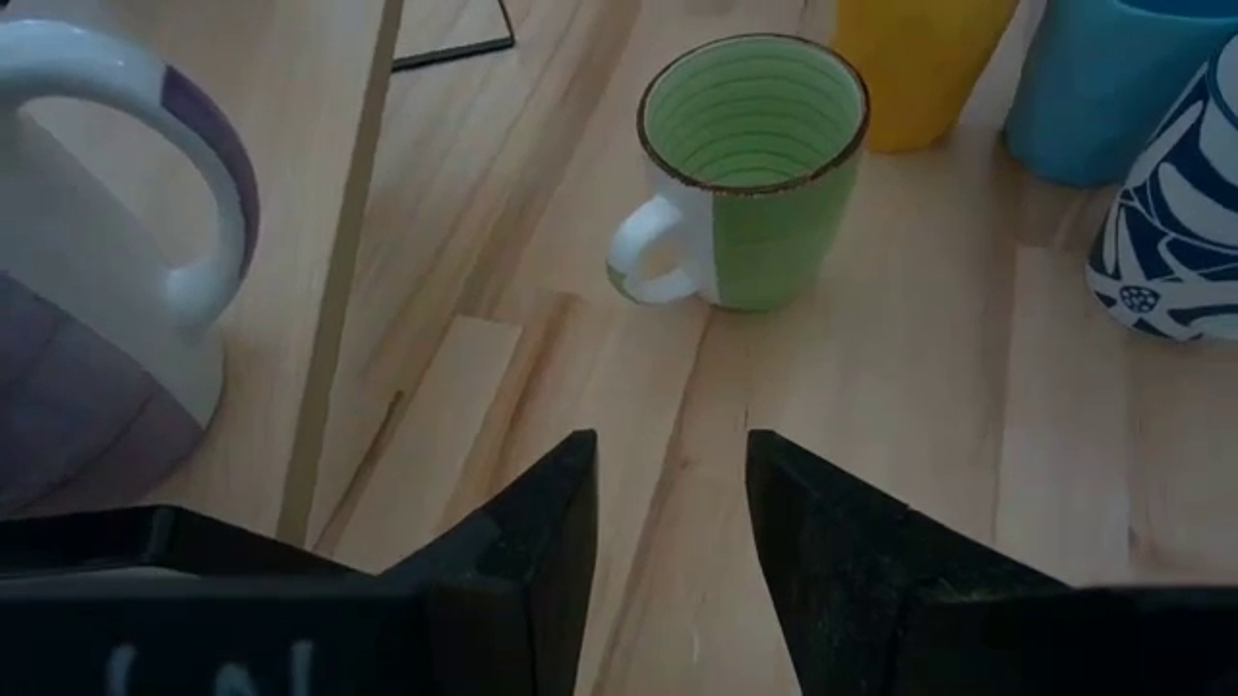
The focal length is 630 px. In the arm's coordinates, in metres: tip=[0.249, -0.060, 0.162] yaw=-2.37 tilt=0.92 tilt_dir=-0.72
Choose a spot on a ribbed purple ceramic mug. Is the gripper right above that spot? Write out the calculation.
Ribbed purple ceramic mug: pixel (109, 337)
Going straight down, the gripper lands at: (694, 623)
Error right in the picture ~ -0.106 m
Error up in the picture ~ 0.024 m
Picture right, in the arm's axes = (cos(yaw), sin(yaw)) = (cos(-2.37), sin(-2.37)) = (-0.717, -0.697)
Picture up, in the arm's axes = (-sin(yaw), cos(yaw)) = (0.697, -0.717)
Move = error right * picture right + error up * picture up = -0.106 * (-0.717, -0.697) + 0.024 * (0.697, -0.717) = (0.093, 0.057) m
Target = tip + move = (0.249, -0.060) + (0.093, 0.057) = (0.342, -0.003) m
Length of the move = sqrt(0.093**2 + 0.057**2) = 0.109 m
Lined up (within 0.02 m)? 0.109 >= 0.02, so no
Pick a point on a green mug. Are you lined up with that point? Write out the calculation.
Green mug: pixel (755, 107)
Going straight down, the gripper lands at: (694, 623)
Error right in the picture ~ 0.040 m
Error up in the picture ~ 0.194 m
Picture right, in the arm's axes = (cos(yaw), sin(yaw)) = (cos(-2.37), sin(-2.37)) = (-0.717, -0.697)
Picture up, in the arm's axes = (-sin(yaw), cos(yaw)) = (0.697, -0.717)
Move = error right * picture right + error up * picture up = 0.040 * (-0.717, -0.697) + 0.194 * (0.697, -0.717) = (0.107, -0.167) m
Target = tip + move = (0.249, -0.060) + (0.107, -0.167) = (0.356, -0.227) m
Length of the move = sqrt(0.107**2 + (-0.167)**2) = 0.198 m
Lined up (within 0.02 m)? 0.198 >= 0.02, so no
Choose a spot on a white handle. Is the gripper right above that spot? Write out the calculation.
White handle: pixel (654, 219)
Going straight down, the gripper lands at: (694, 623)
Error right in the picture ~ -0.006 m
Error up in the picture ~ 0.130 m
Picture right, in the arm's axes = (cos(yaw), sin(yaw)) = (cos(-2.37), sin(-2.37)) = (-0.717, -0.697)
Picture up, in the arm's axes = (-sin(yaw), cos(yaw)) = (0.697, -0.717)
Move = error right * picture right + error up * picture up = -0.006 * (-0.717, -0.697) + 0.130 * (0.697, -0.717) = (0.095, -0.089) m
Target = tip + move = (0.249, -0.060) + (0.095, -0.089) = (0.344, -0.149) m
Length of the move = sqrt(0.095**2 + (-0.089)**2) = 0.130 m
Lined up (within 0.02 m)? 0.130 >= 0.02, so no
